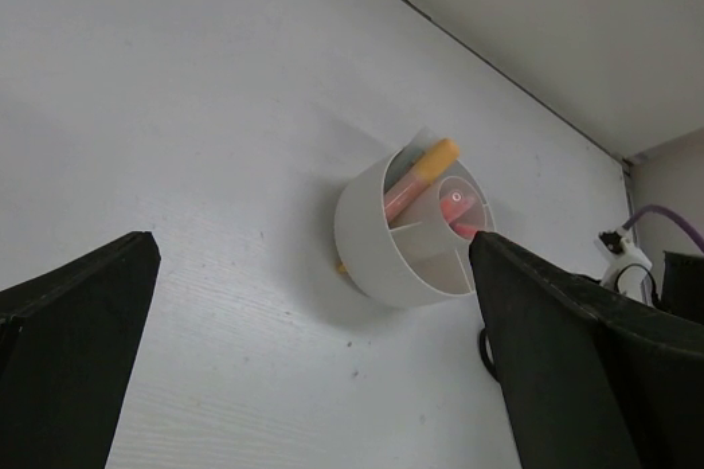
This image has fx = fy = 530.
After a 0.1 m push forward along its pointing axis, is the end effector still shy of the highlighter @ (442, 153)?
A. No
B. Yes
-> B
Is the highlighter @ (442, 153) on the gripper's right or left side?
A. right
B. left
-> A
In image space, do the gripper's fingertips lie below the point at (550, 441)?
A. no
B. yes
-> A
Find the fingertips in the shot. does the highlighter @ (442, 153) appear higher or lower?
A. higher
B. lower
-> A
